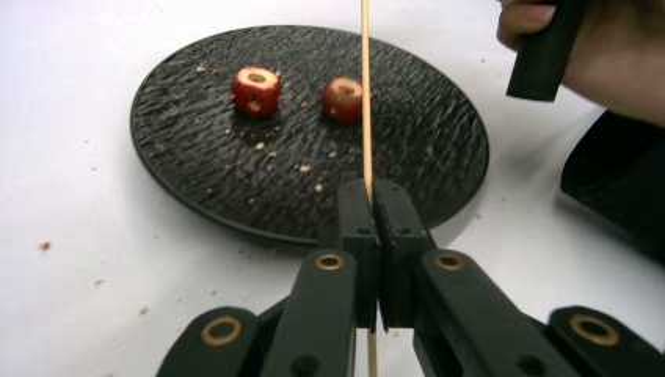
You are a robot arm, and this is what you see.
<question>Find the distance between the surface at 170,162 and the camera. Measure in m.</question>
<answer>I'd say 0.162 meters.</answer>
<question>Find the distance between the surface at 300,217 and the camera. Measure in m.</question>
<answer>I'd say 0.154 meters.</answer>
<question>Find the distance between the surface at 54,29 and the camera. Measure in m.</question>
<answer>I'd say 0.267 meters.</answer>
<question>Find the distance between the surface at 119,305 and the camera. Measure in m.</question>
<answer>I'd say 0.135 meters.</answer>
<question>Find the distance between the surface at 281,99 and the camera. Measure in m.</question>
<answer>I'd say 0.227 meters.</answer>
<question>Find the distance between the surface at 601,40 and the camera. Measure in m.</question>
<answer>I'd say 0.164 meters.</answer>
